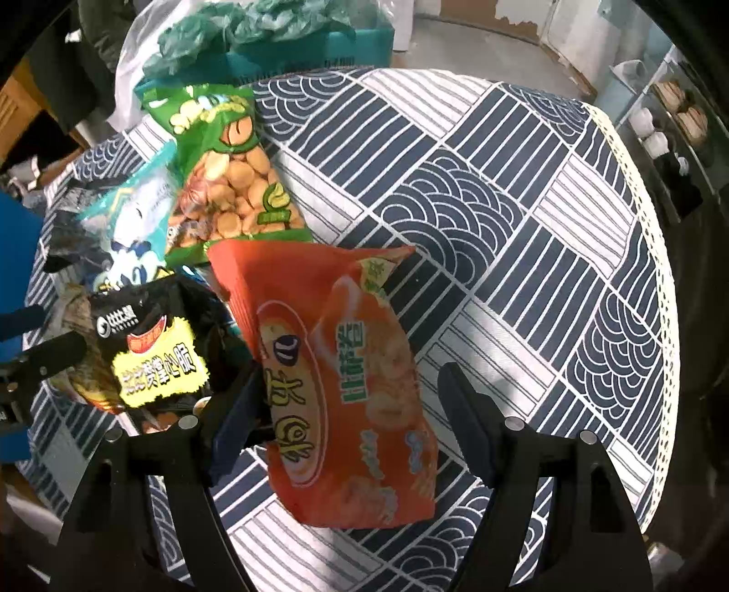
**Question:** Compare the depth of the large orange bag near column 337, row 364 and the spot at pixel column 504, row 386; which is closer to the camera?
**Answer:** The large orange bag near column 337, row 364.

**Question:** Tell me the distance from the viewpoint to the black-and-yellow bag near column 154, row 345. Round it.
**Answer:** Approximately 10 cm.

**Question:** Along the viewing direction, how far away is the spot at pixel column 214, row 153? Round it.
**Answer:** Approximately 11 cm.

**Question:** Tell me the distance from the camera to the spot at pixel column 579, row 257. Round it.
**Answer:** Approximately 14 cm.

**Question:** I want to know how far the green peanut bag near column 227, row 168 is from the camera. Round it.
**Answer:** Approximately 11 cm.

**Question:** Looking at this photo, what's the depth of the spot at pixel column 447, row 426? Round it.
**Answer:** Approximately 13 cm.

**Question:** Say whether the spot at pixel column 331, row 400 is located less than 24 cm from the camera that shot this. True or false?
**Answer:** True.

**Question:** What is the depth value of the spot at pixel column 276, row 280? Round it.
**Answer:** Approximately 11 cm.

